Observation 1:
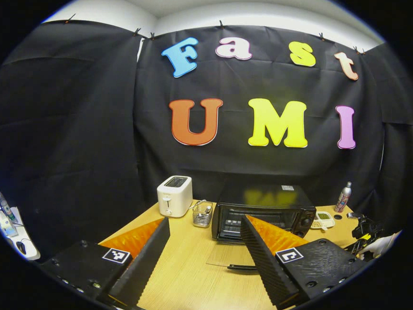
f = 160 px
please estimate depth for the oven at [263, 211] 0.390 metres
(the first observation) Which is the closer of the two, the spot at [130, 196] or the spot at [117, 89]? the spot at [117, 89]
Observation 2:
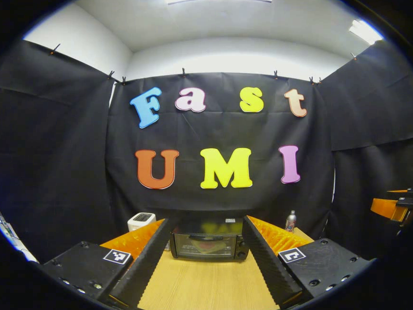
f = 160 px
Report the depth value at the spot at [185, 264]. 0.500 metres
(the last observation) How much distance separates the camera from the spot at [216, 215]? 0.895 metres
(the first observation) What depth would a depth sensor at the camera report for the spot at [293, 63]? 0.635 metres
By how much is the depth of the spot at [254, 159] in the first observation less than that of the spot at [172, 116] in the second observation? 0.235 metres
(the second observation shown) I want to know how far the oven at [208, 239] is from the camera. 0.501 metres
